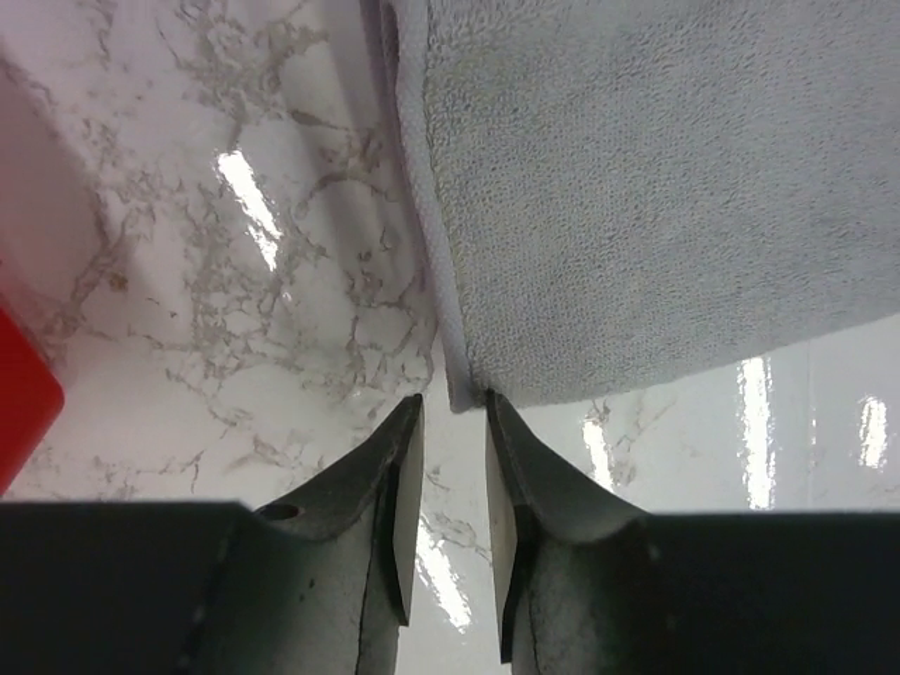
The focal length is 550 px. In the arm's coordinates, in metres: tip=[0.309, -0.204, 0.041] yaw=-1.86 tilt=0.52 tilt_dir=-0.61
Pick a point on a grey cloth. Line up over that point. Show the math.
Grey cloth: at (654, 183)
Spot straight below the gripper: (441, 377)
Error right in the picture ≈ 0.062 m
Error up in the picture ≈ 0.055 m
Picture right, in the arm's axes = (cos(yaw), sin(yaw)) = (cos(-1.86), sin(-1.86)) = (-0.285, -0.958)
Picture up, in the arm's axes = (-sin(yaw), cos(yaw)) = (0.958, -0.285)
Move = error right · picture right + error up · picture up = 0.062 · (-0.285, -0.958) + 0.055 · (0.958, -0.285) = (0.035, -0.075) m
Target = tip + move = (0.309, -0.204) + (0.035, -0.075) = (0.344, -0.279) m
Distance to move = √(0.035² + (-0.075)²) = 0.083 m
Lined up before the move (within 0.02 m)? 0.083 ≥ 0.02, so no
